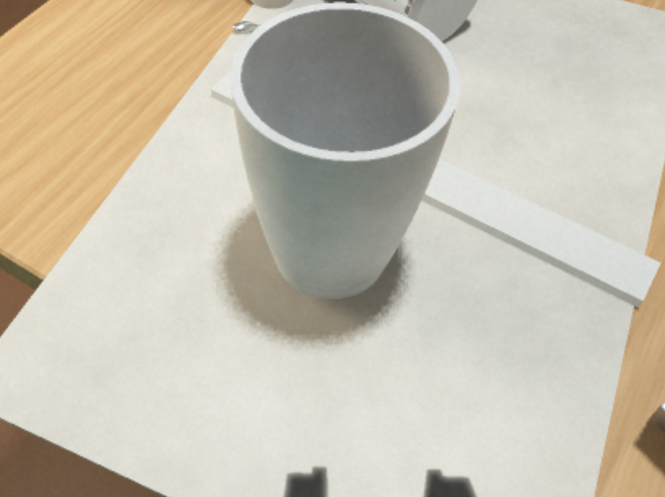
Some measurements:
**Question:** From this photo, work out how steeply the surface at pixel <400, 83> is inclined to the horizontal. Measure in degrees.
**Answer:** 86

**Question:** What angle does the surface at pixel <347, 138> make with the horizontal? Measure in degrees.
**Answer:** 81

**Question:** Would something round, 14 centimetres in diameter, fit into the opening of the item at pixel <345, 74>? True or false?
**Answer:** false

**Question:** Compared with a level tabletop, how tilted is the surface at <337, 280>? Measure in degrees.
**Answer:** 79

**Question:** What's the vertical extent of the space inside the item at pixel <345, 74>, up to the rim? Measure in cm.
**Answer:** 12

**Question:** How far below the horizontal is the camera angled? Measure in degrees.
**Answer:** 55

